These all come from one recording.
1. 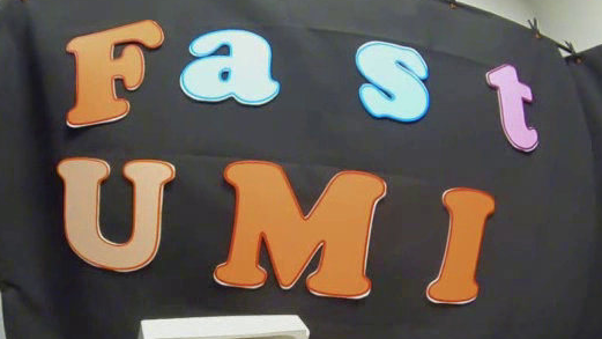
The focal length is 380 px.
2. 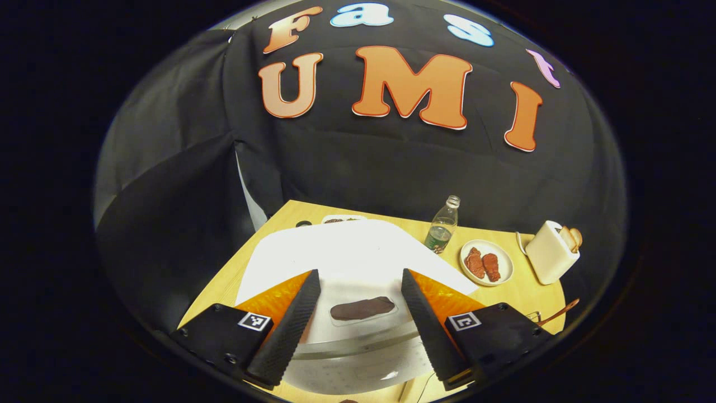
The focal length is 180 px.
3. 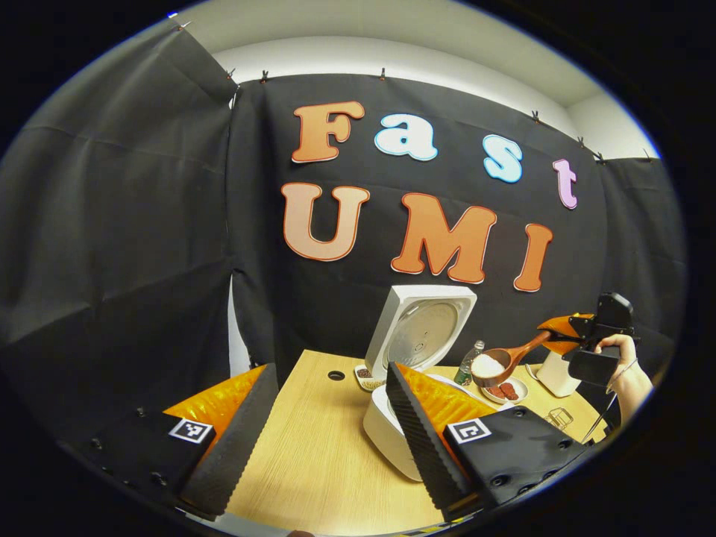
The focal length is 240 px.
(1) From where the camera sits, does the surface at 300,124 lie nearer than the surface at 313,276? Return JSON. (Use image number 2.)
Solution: {"result": false}
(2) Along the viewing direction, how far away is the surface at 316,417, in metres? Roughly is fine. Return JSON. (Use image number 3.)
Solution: {"result_m": 0.48}
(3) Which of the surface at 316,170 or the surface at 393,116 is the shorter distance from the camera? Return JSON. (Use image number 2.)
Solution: {"result": "surface at 393,116"}
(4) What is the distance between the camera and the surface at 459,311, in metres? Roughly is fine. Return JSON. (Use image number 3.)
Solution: {"result_m": 0.49}
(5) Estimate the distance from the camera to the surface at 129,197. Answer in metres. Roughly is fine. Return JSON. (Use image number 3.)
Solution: {"result_m": 0.35}
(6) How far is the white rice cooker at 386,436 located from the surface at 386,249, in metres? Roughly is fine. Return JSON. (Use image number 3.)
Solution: {"result_m": 0.65}
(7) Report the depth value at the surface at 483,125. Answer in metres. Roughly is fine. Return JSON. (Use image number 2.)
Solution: {"result_m": 0.40}
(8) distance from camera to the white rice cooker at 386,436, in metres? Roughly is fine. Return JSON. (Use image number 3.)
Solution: {"result_m": 0.36}
